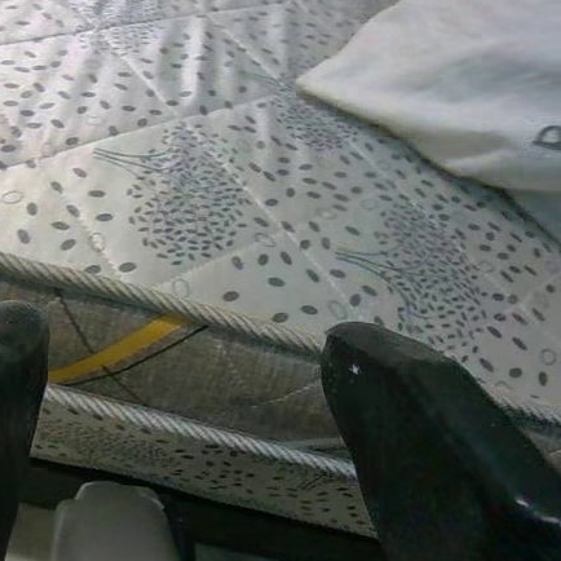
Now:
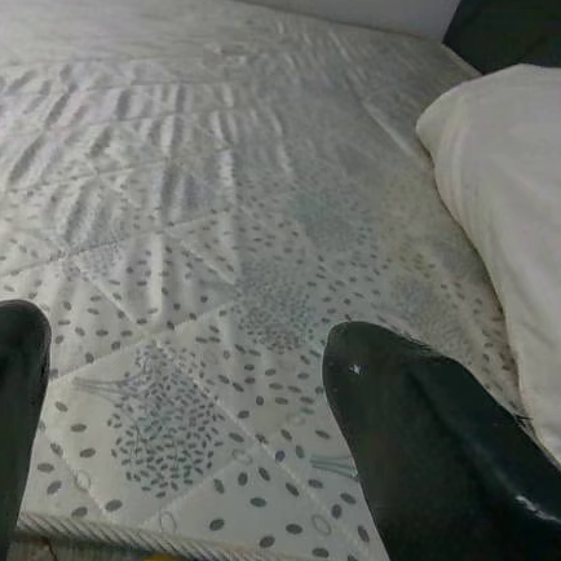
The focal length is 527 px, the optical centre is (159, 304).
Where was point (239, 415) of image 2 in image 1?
[267, 202]
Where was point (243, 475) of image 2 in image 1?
[264, 256]
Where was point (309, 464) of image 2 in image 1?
[334, 256]
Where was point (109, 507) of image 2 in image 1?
[122, 268]
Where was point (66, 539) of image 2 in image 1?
[78, 292]
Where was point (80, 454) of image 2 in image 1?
[97, 217]
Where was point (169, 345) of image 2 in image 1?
[200, 129]
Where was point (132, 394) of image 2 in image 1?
[155, 169]
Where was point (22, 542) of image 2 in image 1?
[34, 290]
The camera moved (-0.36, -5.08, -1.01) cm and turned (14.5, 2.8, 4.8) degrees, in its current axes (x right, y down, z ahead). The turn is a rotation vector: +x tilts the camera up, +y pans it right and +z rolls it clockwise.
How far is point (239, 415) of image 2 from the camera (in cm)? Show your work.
In image 1: (267, 202)
Lens distortion: small
Corrected for the turn = (267, 202) rotated by (-14.5, -2.8, -4.8) degrees = (235, 329)
Disparity in y = 329 − 415 = -86 px
Pixels from centre = 329 − 304 = 25 px
Depth = (focal length × move down − pixels from centre × move ahead) / disparity = (527 × (-5.08) − 25 × (-1.01)) / (-86) = (-2677.16 − (-25.25)) / (-86) = -2651.91 / (-86) = 30.8 cm
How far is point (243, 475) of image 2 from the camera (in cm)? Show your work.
In image 1: (264, 256)
Lens distortion: small
Corrected for the turn = (264, 256) rotated by (-14.5, -2.8, -4.8) degrees = (239, 382)
Disparity in y = 382 − 475 = -93 px
Pixels from centre = 382 − 304 = 78 px
Depth = (focal length × move down − pixels from centre × move ahead) / disparity = (527 × (-5.08) − 78 × (-1.01)) / (-93) = (-2677.16 − (-78.78)) / (-93) = -2598.38 / (-93) = 27.9 cm
